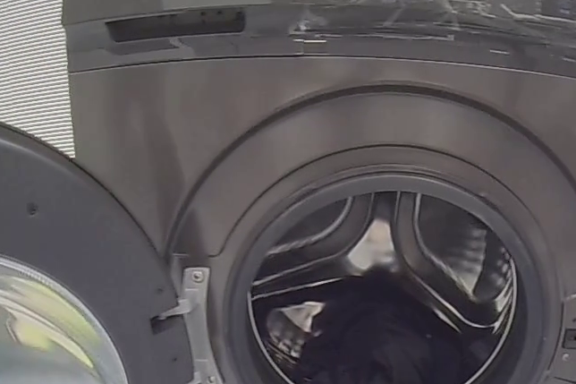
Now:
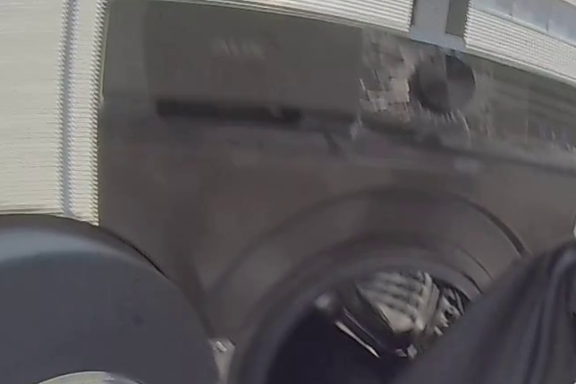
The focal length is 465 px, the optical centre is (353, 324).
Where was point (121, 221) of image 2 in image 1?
[89, 150]
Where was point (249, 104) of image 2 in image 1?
[191, 15]
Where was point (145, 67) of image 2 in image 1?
[98, 0]
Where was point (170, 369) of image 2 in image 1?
[84, 266]
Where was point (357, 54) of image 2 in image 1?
out of view
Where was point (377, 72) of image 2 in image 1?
out of view
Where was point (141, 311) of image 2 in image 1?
[34, 198]
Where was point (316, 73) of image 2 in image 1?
out of view
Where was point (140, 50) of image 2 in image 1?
out of view
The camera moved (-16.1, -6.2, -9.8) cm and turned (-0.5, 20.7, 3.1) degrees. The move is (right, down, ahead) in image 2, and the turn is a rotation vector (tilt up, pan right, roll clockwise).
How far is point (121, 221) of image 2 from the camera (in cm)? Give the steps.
Match in image 1: (89, 150)
Lens distortion: too large to triangulate
Estimated depth: about 35.3 cm
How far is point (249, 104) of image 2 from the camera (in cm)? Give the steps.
Match in image 1: (191, 15)
Lens distortion: too large to triangulate
Estimated depth: about 34.4 cm
